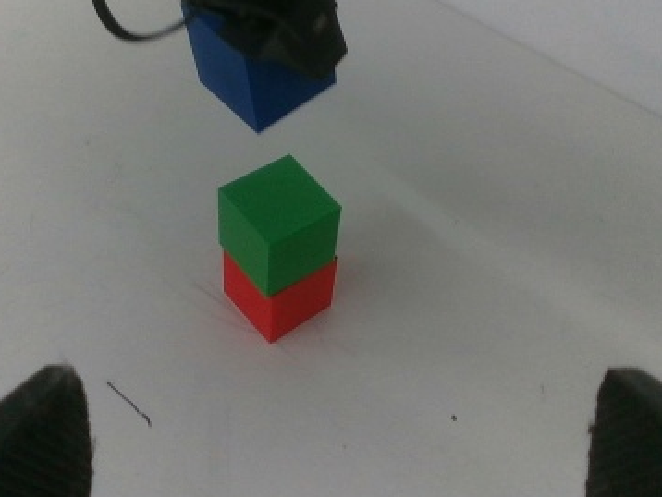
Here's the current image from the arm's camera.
Prompt: The green cube at column 280, row 215: still ahead of the fingertips after they advance 20 cm in the direction they face? Return a boolean.
Response: True

Prompt: Should you shift left or right to be lined up with the red cube at column 276, row 298?
Response: My answer: left.

Prompt: How deep is the blue cube at column 250, row 72 relative to the fingertips, in the gripper's pointing direction in centimetres?
Response: Still 25.6 cm.

Prompt: State the lateral offset of the green cube at column 280, row 215 with respect to the gripper tips. Answer in centimetres.
Response: Close to 1.7 cm to the left.

Prompt: Please state the horizontal and vertical adjustment that aligns the gripper's axis with the blue cube at column 250, row 72. Answer in centimetres.
Response: Needs 2.8 cm to the left and 0.1 cm up to point at the blue cube at column 250, row 72.

Prompt: How far does the camera sit from the red cube at column 276, row 298 in centimetres?
Response: I'd estimate 48.4 cm.

